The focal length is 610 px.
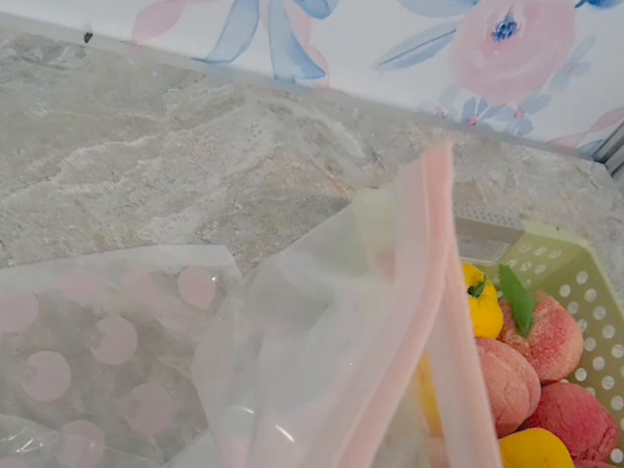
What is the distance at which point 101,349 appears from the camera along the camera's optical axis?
329mm

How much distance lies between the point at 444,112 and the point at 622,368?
0.35 m

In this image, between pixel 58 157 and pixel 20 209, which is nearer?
pixel 20 209

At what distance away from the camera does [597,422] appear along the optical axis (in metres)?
0.40

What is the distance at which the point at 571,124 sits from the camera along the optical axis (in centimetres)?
78.0

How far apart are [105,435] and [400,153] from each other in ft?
1.31

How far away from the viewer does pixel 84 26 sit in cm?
52.4

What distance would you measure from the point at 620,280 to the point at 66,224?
53.7cm

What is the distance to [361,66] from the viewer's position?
2.096 ft

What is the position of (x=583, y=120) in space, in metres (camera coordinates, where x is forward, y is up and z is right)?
(0.779, 0.117, 0.317)

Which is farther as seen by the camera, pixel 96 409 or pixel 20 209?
pixel 20 209

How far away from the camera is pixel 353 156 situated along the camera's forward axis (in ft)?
1.86

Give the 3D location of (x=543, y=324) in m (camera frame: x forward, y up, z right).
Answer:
(0.440, -0.063, 0.162)

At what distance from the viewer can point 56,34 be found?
495 mm

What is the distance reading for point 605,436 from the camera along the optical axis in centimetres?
40.6

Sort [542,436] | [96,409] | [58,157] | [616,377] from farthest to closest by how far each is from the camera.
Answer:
1. [616,377]
2. [58,157]
3. [542,436]
4. [96,409]

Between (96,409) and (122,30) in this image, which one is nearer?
(96,409)

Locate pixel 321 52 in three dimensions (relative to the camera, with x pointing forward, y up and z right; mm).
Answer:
(613, 154, 6)

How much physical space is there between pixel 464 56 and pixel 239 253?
0.36 meters

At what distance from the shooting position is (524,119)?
753mm

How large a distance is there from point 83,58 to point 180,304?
0.22m

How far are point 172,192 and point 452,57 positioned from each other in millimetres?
357

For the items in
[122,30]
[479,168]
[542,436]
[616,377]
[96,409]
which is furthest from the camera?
[479,168]
